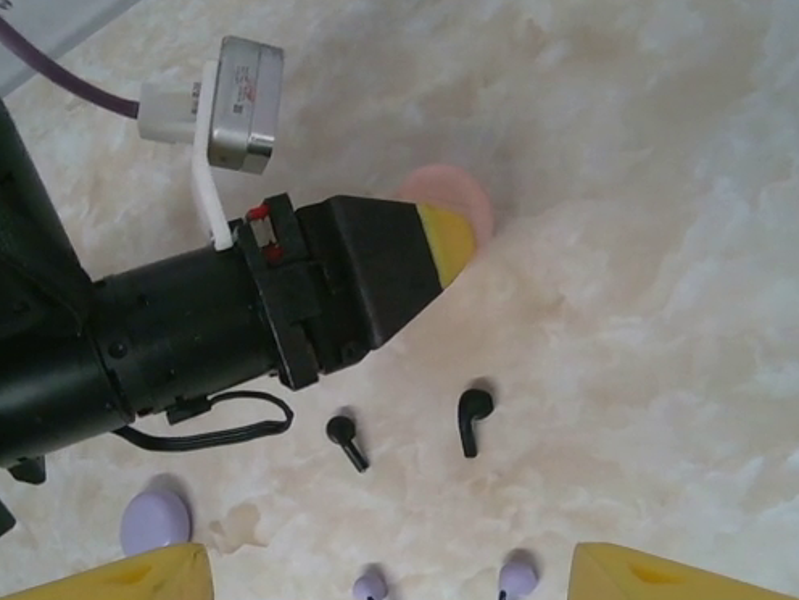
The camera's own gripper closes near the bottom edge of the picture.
How far do the fingertips need to slide left or right to match up with the lilac round case at x=157, y=516?
A. right by 13.8 cm
B. left by 13.8 cm
B
What is the depth gap between the gripper fingertips and the lilac round case at x=157, y=516, along the approach direction only?
A. 90.4 cm
B. 45.1 cm
C. 22.5 cm
C
